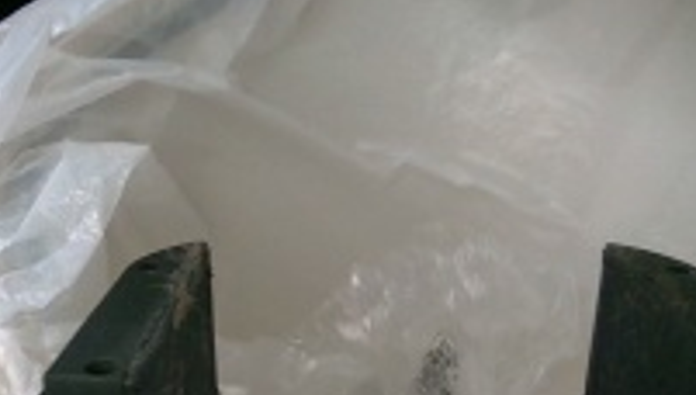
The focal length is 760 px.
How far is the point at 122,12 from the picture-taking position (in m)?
0.19

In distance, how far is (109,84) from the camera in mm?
187

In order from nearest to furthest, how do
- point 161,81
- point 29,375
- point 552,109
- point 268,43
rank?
1. point 29,375
2. point 161,81
3. point 268,43
4. point 552,109

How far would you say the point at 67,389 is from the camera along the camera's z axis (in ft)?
0.23

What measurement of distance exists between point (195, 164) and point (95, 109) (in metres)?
0.04

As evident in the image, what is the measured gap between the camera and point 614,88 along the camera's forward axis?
23.4cm

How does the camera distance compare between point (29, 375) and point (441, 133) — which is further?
point (441, 133)

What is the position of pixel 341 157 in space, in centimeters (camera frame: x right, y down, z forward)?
(-0.2, -1.2, 24.1)

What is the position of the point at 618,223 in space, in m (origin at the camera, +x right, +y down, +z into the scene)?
(0.083, 0.008, 0.231)

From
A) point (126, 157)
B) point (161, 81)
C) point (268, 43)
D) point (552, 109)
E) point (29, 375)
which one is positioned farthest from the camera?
point (552, 109)

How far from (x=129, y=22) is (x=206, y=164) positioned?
45 millimetres

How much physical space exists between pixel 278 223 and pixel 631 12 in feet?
0.40

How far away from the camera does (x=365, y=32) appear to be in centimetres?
24.2

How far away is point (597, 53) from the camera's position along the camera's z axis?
23.6 cm

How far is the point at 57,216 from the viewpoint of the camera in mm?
157

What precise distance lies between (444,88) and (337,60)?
3.7cm

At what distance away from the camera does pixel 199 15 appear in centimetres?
20.7

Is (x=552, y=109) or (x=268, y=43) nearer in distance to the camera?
(x=268, y=43)

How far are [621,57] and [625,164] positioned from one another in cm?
3.2

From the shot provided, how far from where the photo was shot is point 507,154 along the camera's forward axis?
248 millimetres

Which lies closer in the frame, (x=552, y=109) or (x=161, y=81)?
(x=161, y=81)

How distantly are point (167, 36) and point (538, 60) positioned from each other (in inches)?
4.58

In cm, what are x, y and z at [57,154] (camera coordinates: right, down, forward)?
(-6.5, -0.9, 16.9)
